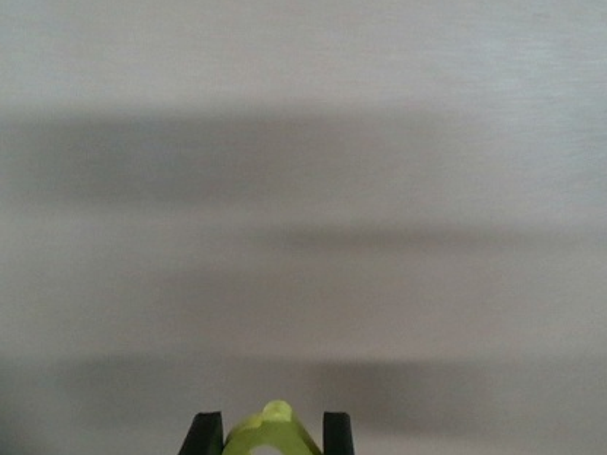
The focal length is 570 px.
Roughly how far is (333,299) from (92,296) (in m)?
0.084

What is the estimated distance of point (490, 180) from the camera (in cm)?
17.1

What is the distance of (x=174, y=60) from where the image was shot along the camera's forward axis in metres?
0.175

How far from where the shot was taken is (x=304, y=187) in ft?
0.587

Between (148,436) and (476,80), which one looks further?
(148,436)

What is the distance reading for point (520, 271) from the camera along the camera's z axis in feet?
0.577

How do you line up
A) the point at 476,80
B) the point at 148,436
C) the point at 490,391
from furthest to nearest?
the point at 148,436 → the point at 490,391 → the point at 476,80

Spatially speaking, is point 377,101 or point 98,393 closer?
point 377,101

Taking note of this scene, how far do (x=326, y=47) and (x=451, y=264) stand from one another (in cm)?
7.7

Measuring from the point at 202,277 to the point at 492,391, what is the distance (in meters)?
0.104

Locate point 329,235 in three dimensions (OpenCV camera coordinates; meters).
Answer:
(0.008, 0.003, 0.181)

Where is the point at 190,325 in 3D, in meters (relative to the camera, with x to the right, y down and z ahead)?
(-0.039, 0.034, 0.195)

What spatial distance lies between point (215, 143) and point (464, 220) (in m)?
0.082

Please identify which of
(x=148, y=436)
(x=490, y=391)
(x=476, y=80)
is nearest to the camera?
(x=476, y=80)

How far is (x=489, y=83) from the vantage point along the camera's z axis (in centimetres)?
16.5

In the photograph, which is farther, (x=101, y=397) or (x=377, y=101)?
(x=101, y=397)

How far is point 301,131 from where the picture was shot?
17.5 cm

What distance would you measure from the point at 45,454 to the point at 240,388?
0.083m

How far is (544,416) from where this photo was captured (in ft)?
0.608

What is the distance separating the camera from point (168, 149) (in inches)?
7.15

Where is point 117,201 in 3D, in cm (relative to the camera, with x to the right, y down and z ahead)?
(-6.2, -0.8, 18.8)

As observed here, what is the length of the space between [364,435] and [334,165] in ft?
0.308

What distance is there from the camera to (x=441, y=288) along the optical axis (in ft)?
0.592
